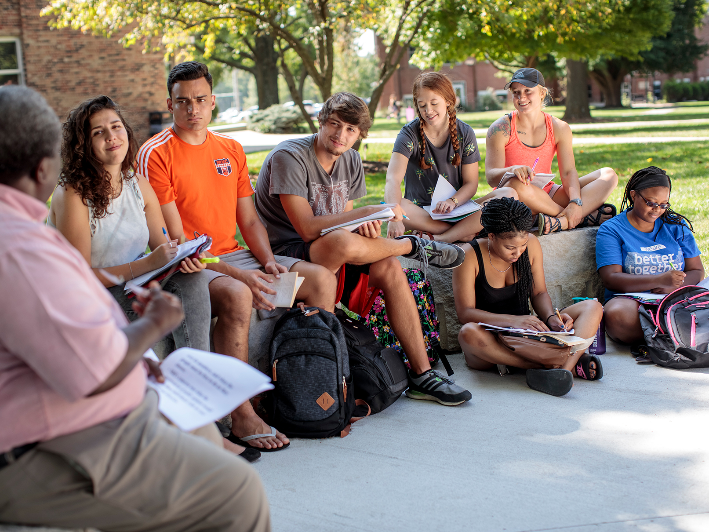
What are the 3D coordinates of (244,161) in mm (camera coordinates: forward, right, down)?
(4112, -700, -665)

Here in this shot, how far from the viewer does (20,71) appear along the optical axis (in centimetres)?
1663

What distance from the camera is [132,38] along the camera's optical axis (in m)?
12.7

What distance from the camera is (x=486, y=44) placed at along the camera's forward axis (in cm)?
1939

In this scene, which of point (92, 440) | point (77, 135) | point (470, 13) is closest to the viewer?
point (92, 440)

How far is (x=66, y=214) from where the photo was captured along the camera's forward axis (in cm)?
315

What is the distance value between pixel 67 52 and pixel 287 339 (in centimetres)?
1618

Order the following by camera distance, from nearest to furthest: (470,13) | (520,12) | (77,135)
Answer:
1. (77,135)
2. (520,12)
3. (470,13)

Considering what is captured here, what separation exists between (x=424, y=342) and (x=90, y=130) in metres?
2.31

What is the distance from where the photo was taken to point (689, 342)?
4.10 meters

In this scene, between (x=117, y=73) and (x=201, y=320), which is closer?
(x=201, y=320)

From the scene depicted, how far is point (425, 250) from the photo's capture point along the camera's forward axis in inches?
158

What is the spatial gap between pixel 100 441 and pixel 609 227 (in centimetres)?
404

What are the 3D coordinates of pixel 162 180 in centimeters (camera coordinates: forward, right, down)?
(371, -110, -49)

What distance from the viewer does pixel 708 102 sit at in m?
39.0

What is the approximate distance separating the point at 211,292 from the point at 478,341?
5.47 ft

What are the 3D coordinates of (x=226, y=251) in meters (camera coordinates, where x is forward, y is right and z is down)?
(3.99, -0.79, -0.09)

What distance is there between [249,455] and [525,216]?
85.0 inches

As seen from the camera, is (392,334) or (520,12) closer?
(392,334)

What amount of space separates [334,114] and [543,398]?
6.86 ft

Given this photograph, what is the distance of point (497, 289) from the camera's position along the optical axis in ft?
13.8

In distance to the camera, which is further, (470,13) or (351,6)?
(470,13)

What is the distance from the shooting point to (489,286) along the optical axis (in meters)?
4.19
